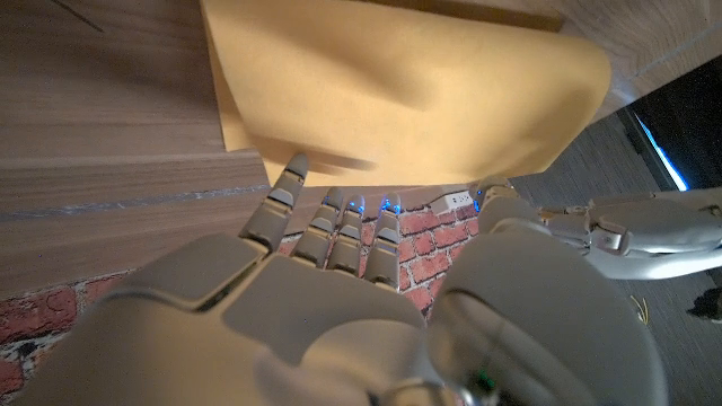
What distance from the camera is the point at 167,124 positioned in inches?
7.04

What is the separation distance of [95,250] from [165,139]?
10.11 inches

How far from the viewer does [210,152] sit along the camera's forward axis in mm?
222

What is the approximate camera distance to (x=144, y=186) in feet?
0.78

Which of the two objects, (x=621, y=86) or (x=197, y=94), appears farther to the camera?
(x=621, y=86)

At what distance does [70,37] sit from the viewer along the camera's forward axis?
0.378 feet

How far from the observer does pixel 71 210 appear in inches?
9.09

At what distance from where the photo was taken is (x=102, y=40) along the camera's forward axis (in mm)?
120

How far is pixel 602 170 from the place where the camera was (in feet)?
4.57

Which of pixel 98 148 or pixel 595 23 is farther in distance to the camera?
pixel 595 23

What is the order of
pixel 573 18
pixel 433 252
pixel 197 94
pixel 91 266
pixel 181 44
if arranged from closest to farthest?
1. pixel 181 44
2. pixel 197 94
3. pixel 573 18
4. pixel 91 266
5. pixel 433 252

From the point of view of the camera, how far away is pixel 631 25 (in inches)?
10.35

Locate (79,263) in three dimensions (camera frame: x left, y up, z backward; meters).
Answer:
(0.391, -0.065, -0.343)

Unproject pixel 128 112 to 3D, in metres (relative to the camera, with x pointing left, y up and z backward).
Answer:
(0.151, 0.059, -0.159)

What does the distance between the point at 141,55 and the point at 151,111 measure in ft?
0.14

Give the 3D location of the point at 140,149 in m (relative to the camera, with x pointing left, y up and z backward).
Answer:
(0.172, 0.044, -0.191)

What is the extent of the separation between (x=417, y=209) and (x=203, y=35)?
77.9 cm

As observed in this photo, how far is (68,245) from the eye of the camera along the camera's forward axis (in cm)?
28.7

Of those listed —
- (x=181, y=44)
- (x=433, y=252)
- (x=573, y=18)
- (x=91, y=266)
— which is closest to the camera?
(x=181, y=44)

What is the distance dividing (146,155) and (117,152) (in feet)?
0.05

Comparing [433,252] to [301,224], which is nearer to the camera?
[301,224]

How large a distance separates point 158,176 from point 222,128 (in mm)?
90

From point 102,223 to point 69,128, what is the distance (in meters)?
0.17
